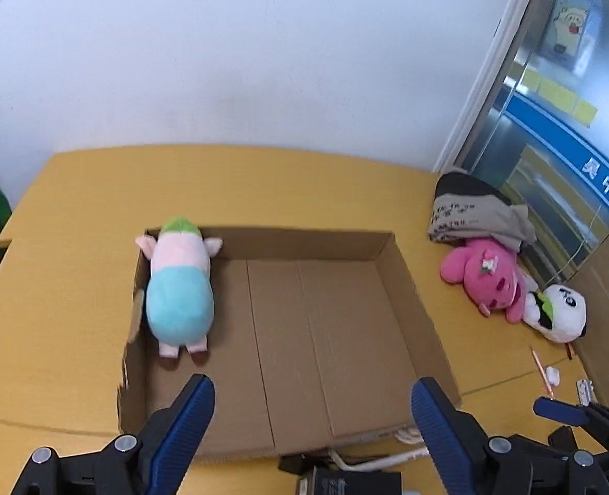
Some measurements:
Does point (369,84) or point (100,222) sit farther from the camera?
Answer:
Point (369,84).
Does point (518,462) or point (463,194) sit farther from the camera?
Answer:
Point (463,194).
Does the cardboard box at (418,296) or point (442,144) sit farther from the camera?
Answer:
Point (442,144).
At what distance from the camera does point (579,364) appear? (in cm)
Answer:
Approximately 54.9 centimeters.
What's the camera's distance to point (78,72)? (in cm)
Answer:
Approximately 58.6 centimeters.
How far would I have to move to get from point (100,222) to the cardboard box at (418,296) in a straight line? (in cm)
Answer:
Approximately 61.3 centimeters.
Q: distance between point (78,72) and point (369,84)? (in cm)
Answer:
Approximately 79.8 centimeters.
